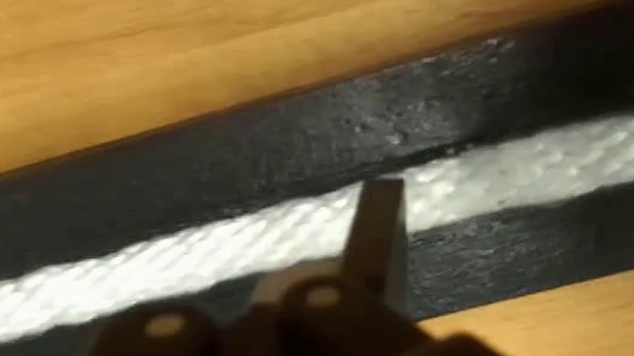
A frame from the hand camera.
The camera is separated from the surface at (x=50, y=172) by 0.247 m.
When the surface at (x=76, y=354) and the surface at (x=454, y=187) are compared by distance to the camera, the closer is the surface at (x=454, y=187).
Seen from the camera, the surface at (x=104, y=162) lies at a depth of 0.242 m.
The depth of the surface at (x=12, y=262) is 0.259 m.
The segment joining the surface at (x=50, y=172) and the surface at (x=12, y=262) has a length of 0.030 m.
The actual distance between the surface at (x=76, y=354) and the surface at (x=104, y=162) is close to 0.058 m.
The vector from the surface at (x=454, y=187) to the surface at (x=508, y=216) has a length of 0.016 m.
